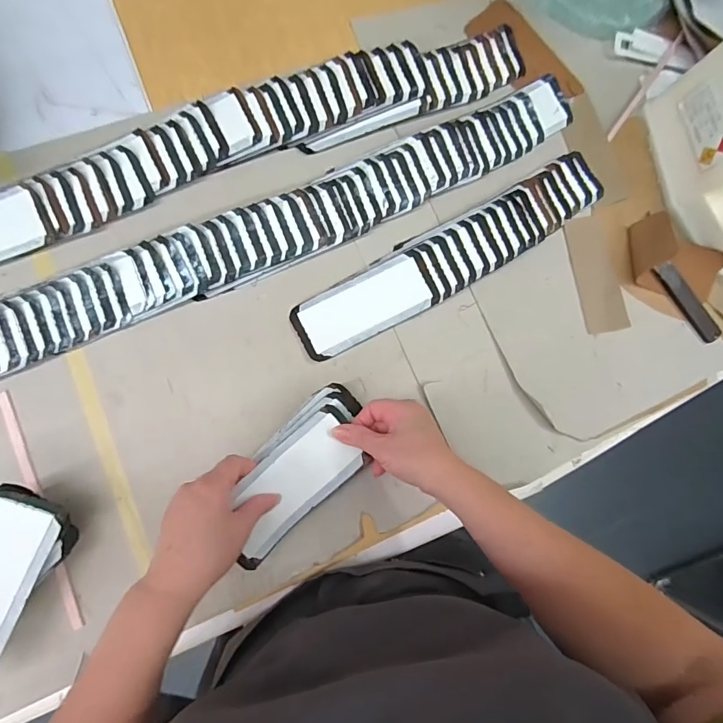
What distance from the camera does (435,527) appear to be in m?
0.483

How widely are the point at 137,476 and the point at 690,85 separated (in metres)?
0.763

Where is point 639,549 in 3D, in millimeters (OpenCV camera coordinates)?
(964, 651, 1510)

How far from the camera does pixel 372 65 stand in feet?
1.690

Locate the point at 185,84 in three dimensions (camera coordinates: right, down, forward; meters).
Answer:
(-0.207, -0.326, 0.513)

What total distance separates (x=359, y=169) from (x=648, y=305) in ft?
1.282

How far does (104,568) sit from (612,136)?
0.777 meters

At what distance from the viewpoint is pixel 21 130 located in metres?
0.487

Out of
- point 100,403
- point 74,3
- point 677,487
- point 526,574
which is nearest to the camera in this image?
point 526,574

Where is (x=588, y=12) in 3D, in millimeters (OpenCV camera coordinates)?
(288, -443, 553)

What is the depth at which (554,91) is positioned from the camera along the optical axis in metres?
0.556

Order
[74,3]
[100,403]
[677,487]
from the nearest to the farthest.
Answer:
[100,403]
[74,3]
[677,487]

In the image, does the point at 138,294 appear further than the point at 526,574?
Yes

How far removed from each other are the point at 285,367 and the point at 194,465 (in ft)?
0.454

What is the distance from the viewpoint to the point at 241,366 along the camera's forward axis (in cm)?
48.2

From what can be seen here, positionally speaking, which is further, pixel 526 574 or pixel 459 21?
pixel 459 21

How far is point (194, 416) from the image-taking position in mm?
465

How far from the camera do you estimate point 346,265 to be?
505mm

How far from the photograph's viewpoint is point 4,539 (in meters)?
0.387

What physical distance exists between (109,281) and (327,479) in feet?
1.022

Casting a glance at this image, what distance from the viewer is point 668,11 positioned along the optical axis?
578mm

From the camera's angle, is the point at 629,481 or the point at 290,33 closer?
the point at 290,33

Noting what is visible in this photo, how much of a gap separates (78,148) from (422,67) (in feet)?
1.334
